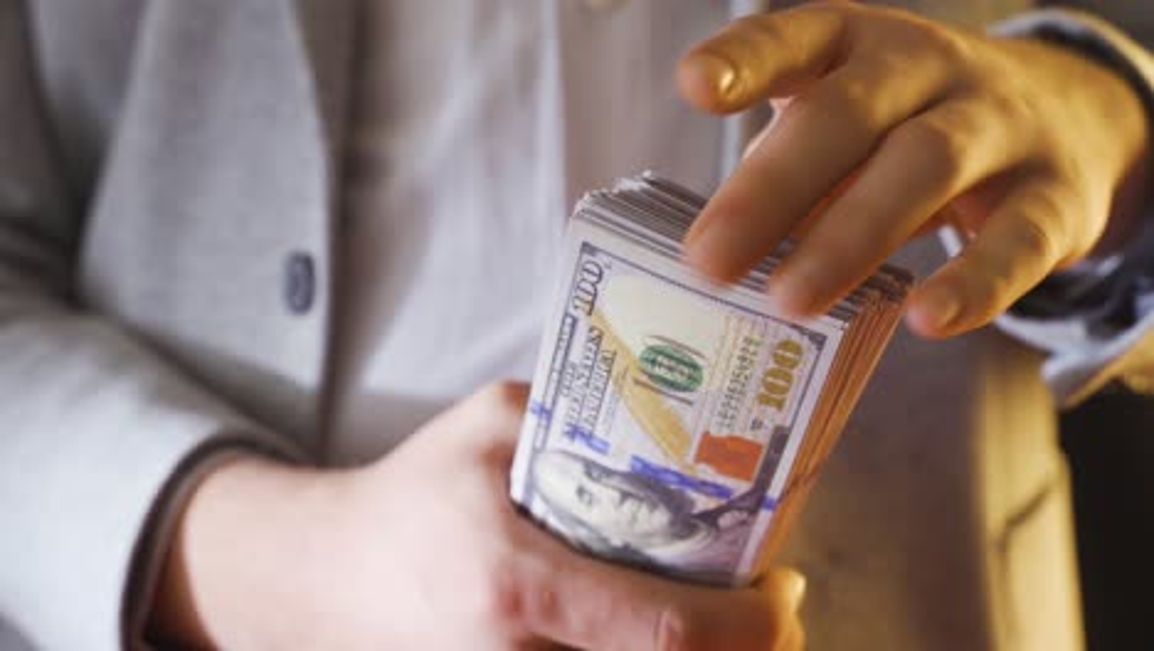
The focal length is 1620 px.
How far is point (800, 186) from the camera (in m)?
0.358
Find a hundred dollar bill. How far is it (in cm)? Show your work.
Location: (679, 398)
Endpoints: (674, 575), (689, 196)
Apparent size = √((689 − 674)² + (575 − 196)²) = 379 px
Real size ≈ 9.0 cm
Depth = focal length × real size / apparent size = 1620 × 9.0 / 379 = 38.5 cm
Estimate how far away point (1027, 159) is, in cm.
40.2
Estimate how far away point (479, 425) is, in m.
0.443
